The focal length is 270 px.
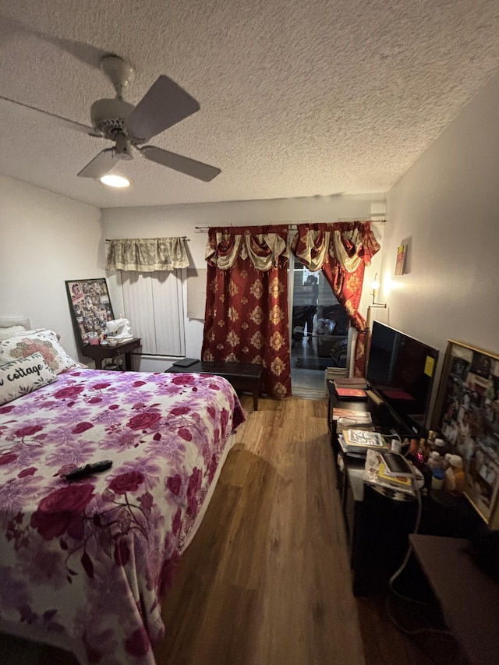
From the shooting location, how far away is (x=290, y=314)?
11.3ft

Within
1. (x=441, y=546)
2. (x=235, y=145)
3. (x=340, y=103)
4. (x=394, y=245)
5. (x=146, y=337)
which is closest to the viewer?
(x=441, y=546)

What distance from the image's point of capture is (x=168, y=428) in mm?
1489

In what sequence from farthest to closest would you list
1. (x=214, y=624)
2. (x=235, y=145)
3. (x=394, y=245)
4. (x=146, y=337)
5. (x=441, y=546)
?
(x=146, y=337), (x=394, y=245), (x=235, y=145), (x=214, y=624), (x=441, y=546)

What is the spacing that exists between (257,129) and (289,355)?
92.6 inches

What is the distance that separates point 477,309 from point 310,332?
266 centimetres

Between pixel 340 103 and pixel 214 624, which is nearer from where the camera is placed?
pixel 214 624

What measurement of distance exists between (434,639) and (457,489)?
2.00 feet

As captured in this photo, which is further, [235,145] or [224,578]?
[235,145]

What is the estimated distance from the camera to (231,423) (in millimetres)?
2137

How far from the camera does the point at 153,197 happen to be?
3.19m

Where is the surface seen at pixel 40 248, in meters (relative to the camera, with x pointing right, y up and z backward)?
(-2.25, 0.90, -2.91)

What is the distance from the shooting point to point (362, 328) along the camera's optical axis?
3166 millimetres

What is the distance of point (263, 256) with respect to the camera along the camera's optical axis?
10.7 ft

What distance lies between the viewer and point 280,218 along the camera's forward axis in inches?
129

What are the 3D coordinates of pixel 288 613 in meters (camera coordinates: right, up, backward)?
(0.18, -1.28, -1.23)

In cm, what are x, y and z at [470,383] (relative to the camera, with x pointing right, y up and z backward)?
(101, -24, -124)

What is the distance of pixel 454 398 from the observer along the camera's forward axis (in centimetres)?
133

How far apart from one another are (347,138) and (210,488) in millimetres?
2494

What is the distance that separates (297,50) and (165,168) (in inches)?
60.3

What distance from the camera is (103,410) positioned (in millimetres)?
1722

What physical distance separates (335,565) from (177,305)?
10.3 ft
